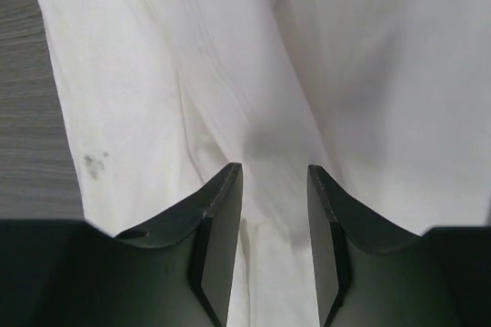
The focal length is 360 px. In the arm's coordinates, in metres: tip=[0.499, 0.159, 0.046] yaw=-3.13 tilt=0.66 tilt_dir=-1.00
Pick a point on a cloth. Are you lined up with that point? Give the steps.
Cloth: pixel (357, 44)
Going straight down, the gripper lands at: (291, 153)
Gap right in the image ≈ 0.027 m
Gap up in the image ≈ 0.052 m
Image right, in the arm's axes = (cos(yaw), sin(yaw)) = (cos(-3.13), sin(-3.13)) = (-1.000, -0.012)
Image up, in the arm's axes = (-sin(yaw), cos(yaw)) = (0.012, -1.000)
Move = gap right × image right + gap up × image up = 0.027 × (-1.000, -0.012) + 0.052 × (0.012, -1.000) = (-0.026, -0.052) m
Target = tip + move = (0.499, 0.159) + (-0.026, -0.052) = (0.473, 0.107) m
Length of the move = √((-0.026)² + (-0.052)²) = 0.058 m
Lined up (within 0.02 m)? 0.058 ≥ 0.02, so no
